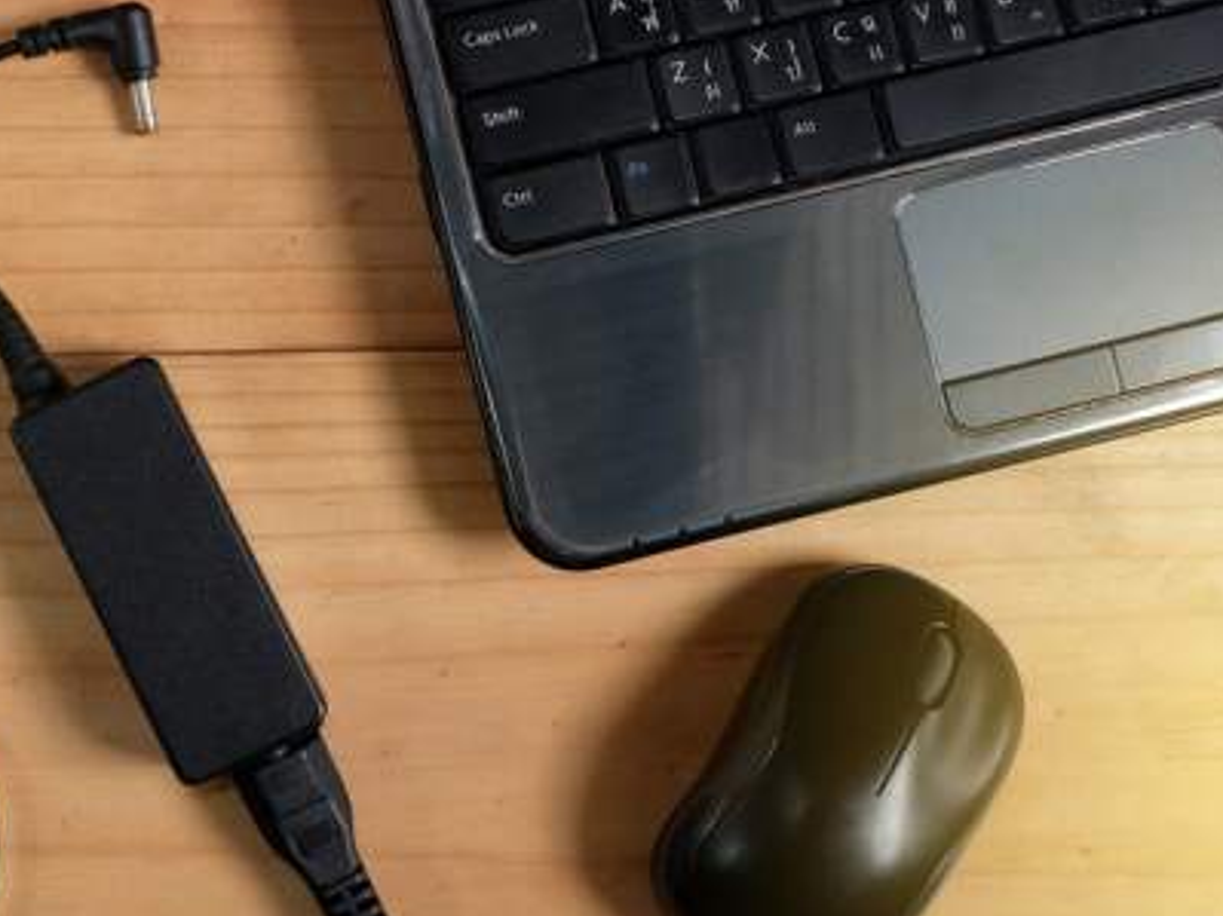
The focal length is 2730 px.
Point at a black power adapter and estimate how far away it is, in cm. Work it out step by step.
Location: (170, 574)
Edge pixels: (78, 390), (262, 764)
Size in pixels = √((262 − 78)² + (764 − 390)²) = 417 px
Real size ≈ 9.6 cm
Depth = focal length × real size ÷ size in pixels = 2730 × 9.6 ÷ 417 = 62.8 cm
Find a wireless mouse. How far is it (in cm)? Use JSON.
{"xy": [841, 782], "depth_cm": 62.2}
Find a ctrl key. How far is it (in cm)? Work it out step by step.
Location: (550, 203)
Edge pixels: (488, 219), (608, 188)
Size in pixels = √((608 − 488)² + (219 − 188)²) = 124 px
Real size ≈ 2.8 cm
Depth = focal length × real size ÷ size in pixels = 2730 × 2.8 ÷ 124 = 61.6 cm
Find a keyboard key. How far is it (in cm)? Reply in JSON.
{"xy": [1080, 78], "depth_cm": 63.0}
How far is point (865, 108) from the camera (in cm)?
62.8
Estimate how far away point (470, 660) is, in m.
0.657
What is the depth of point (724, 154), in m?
0.627
